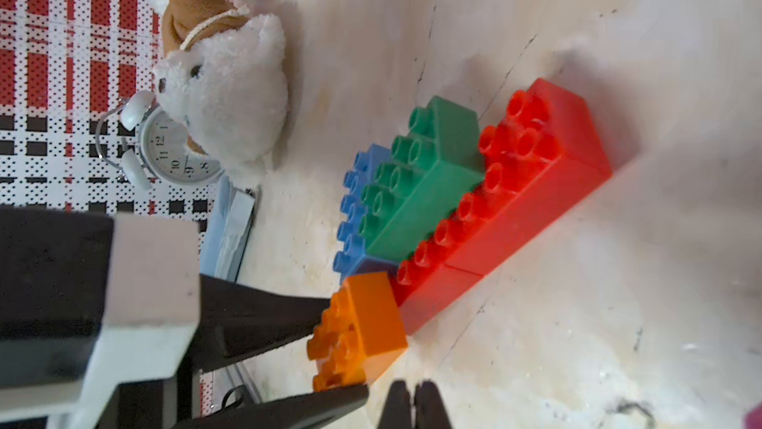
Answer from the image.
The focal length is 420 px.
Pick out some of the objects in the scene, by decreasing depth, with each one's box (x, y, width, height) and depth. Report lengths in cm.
1. blue toy block: [333, 144, 63, 137]; 19.1 cm
2. red toy block: [393, 241, 90, 95]; 17.2 cm
3. green toy block: [359, 97, 126, 165]; 14.6 cm
4. red toy block: [434, 79, 178, 197]; 12.3 cm

